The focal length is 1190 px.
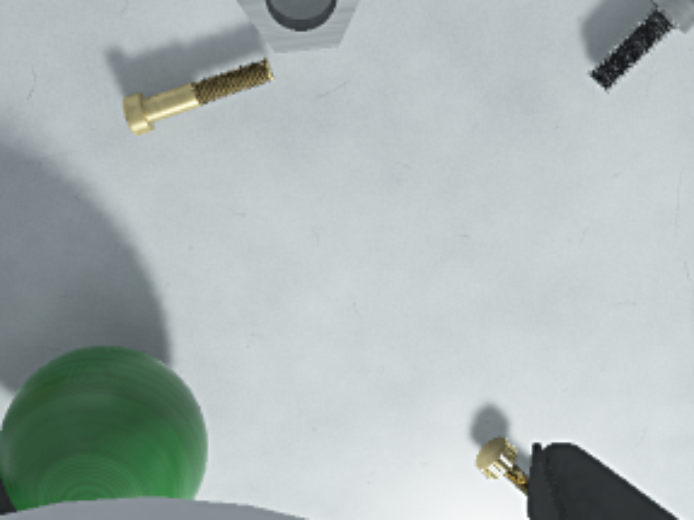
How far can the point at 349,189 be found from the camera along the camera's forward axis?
0.383 metres

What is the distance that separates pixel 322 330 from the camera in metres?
0.402

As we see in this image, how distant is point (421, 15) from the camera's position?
1.190 ft

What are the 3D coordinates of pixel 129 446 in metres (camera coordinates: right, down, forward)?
(-0.064, 0.055, 0.348)

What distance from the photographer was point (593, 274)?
0.398 metres

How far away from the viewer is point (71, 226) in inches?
15.10

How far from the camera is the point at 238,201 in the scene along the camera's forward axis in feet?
1.256

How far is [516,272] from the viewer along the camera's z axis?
0.396m

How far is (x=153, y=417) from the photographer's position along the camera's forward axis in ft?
1.162

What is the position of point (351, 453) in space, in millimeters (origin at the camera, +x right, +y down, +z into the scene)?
(2, 69, 421)
